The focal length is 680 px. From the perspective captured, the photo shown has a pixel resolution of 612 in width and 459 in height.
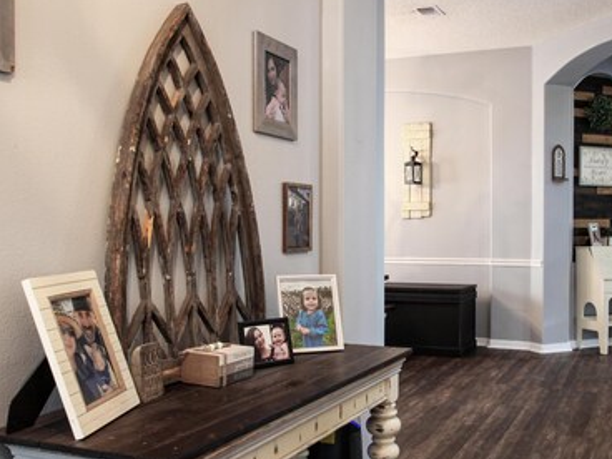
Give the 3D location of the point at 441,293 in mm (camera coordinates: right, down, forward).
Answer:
(1196, 564, 5937)

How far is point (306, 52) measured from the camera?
105 inches

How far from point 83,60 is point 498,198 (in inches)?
203

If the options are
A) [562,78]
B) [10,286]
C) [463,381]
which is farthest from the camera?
[562,78]

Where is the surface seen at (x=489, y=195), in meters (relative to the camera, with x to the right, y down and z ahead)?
(1.73, -0.32, 6.31)

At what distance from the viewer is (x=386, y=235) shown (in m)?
6.75

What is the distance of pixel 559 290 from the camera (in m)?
6.14

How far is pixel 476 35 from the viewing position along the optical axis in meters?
5.81

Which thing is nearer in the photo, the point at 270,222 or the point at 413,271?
the point at 270,222

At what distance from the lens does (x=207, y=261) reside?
81.2 inches

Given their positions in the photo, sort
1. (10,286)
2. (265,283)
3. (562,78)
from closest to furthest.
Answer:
(10,286), (265,283), (562,78)

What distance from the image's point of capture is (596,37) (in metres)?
5.44

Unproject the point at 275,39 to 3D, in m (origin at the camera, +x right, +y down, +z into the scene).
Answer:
(-0.11, -0.68, 2.46)

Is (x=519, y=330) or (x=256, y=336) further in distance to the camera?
(x=519, y=330)

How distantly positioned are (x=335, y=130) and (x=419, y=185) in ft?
13.1

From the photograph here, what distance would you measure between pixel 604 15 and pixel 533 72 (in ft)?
2.73

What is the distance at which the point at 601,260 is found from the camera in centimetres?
605

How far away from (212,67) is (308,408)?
103 cm

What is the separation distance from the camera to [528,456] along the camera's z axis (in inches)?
134

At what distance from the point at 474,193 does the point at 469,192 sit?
0.17 feet

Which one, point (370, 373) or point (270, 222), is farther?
point (270, 222)

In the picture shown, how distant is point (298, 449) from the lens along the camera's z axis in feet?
5.57

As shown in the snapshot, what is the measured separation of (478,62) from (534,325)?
8.17ft
